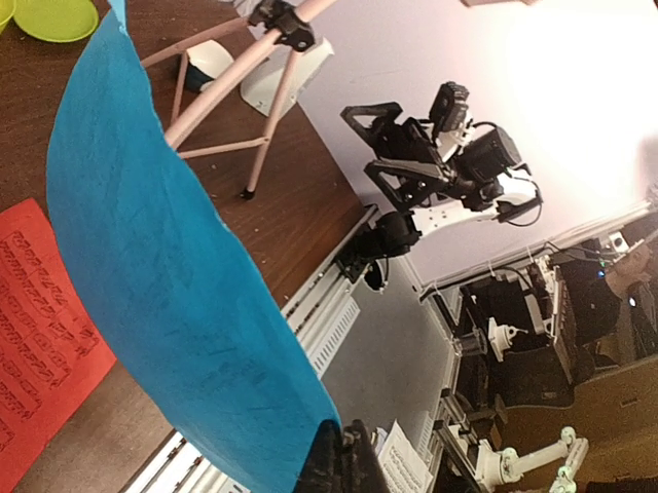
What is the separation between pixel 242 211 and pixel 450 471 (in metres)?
0.90

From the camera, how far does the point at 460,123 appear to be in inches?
13.65

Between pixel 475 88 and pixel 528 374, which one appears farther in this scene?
pixel 528 374

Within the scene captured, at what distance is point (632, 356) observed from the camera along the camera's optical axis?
6.683ft

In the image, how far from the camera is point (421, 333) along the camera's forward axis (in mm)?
890

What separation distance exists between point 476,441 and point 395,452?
478mm

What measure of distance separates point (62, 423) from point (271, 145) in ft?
1.97

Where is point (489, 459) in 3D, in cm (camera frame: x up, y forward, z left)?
(-61.5, 86.1, -46.2)

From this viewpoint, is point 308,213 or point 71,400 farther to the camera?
point 308,213

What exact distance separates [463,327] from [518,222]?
1.724ft

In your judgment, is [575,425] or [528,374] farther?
[575,425]

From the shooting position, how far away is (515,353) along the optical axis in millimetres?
1859

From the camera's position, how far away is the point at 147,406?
31.9 cm

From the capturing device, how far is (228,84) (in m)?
0.28

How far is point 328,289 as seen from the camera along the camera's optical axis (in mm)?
652

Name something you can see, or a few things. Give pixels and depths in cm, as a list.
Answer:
- metronome [308,68]: 60.7 cm

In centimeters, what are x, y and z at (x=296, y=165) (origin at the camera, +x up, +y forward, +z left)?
(19.5, 71.5, 8.8)

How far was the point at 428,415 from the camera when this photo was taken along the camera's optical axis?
773 millimetres
